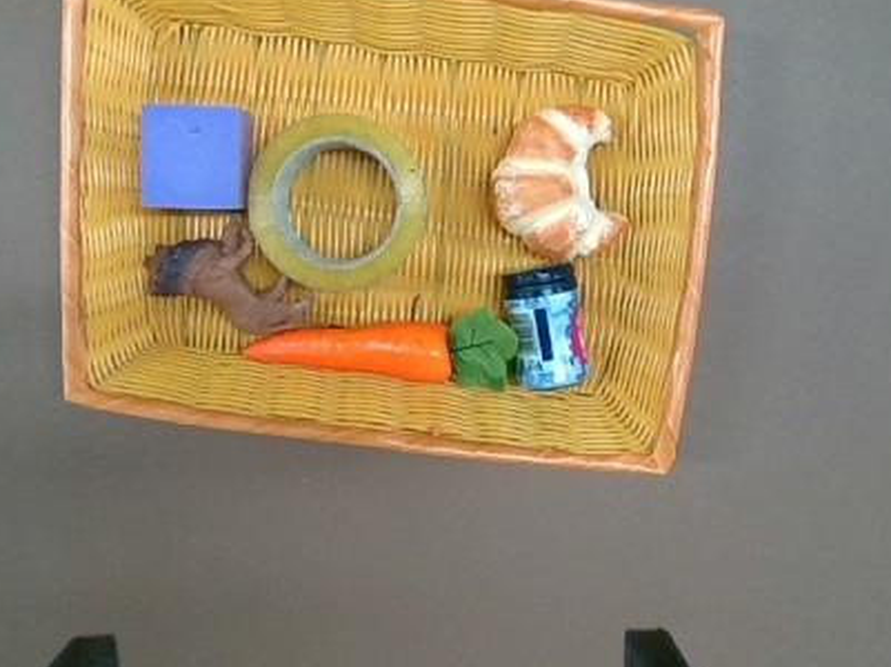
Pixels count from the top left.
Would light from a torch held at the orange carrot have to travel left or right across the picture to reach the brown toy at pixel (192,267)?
left

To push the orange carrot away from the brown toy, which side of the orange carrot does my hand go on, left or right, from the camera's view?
left

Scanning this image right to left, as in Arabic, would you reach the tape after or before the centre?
after

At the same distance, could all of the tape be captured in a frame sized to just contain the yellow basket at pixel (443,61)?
yes

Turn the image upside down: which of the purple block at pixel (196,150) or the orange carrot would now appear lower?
the purple block

